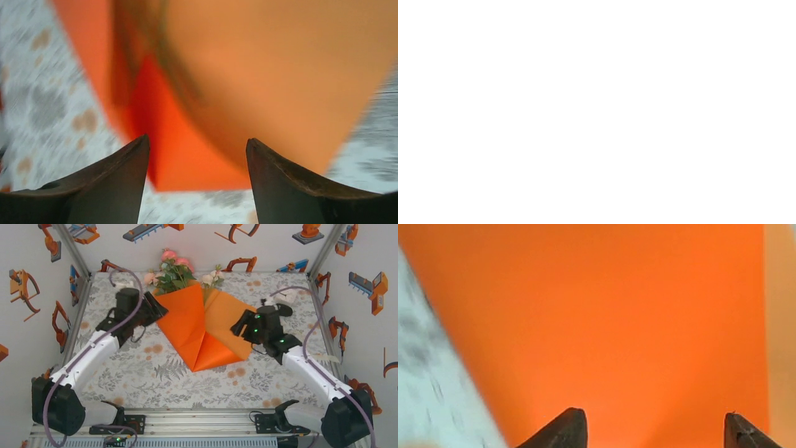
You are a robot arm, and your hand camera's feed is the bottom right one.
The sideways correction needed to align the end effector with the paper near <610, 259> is 3 cm to the left.
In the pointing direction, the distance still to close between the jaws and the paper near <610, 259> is 17 cm.
